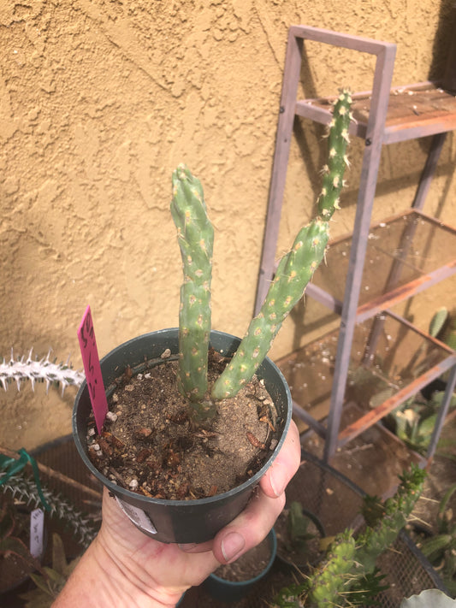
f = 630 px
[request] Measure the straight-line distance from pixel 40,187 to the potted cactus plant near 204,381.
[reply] About 18.6 cm.
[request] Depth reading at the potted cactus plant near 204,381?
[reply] About 32.2 cm.
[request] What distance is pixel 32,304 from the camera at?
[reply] About 45.4 cm.
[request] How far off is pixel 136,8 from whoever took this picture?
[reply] About 39.6 cm.
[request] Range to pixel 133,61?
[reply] About 41.2 cm.
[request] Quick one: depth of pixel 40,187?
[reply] About 41.5 cm.
